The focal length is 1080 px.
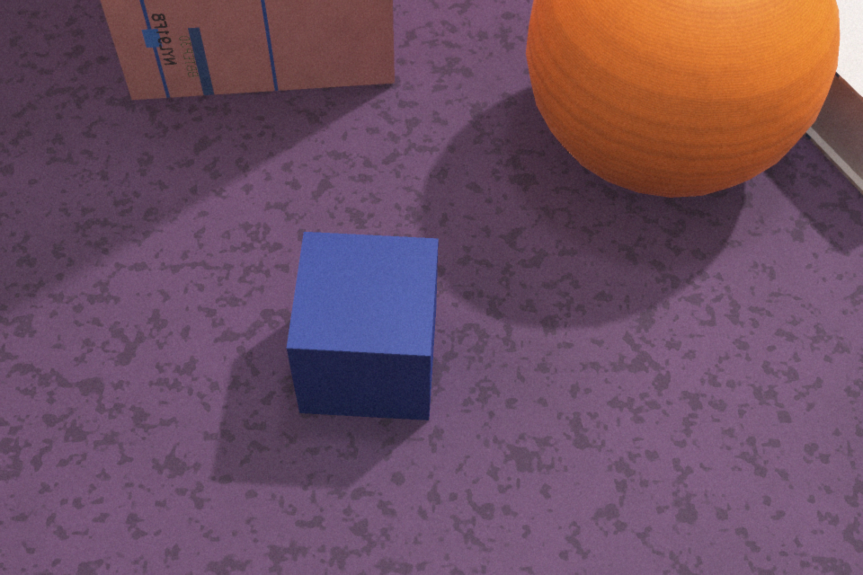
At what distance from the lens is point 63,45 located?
0.268 metres

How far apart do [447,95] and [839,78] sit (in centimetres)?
8.9

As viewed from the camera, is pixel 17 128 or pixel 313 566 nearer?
pixel 313 566

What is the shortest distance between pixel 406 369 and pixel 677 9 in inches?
3.26

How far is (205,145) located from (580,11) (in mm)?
94

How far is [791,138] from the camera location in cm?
21.6

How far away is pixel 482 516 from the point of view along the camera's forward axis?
0.663ft

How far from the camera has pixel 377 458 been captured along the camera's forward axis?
0.208 metres

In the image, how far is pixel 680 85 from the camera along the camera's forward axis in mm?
201

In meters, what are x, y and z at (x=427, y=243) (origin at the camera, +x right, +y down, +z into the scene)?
(-0.001, -0.008, 0.205)

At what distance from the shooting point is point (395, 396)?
0.673 ft

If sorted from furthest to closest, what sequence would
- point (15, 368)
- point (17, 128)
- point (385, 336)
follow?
point (17, 128)
point (15, 368)
point (385, 336)

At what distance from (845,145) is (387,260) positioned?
0.115 metres

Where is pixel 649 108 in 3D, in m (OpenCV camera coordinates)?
(0.041, -0.034, 0.204)

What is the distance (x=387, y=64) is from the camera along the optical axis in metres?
0.256

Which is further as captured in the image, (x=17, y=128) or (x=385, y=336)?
(x=17, y=128)

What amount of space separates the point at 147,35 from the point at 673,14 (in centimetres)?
11.6

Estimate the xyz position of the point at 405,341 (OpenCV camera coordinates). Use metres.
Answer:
(-0.005, 0.010, 0.193)

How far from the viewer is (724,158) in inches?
8.31

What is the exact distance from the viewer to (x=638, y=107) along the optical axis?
0.205m

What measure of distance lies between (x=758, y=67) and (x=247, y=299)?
0.112 metres

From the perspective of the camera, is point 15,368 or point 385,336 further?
point 15,368

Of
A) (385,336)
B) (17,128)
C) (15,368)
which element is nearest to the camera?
(385,336)
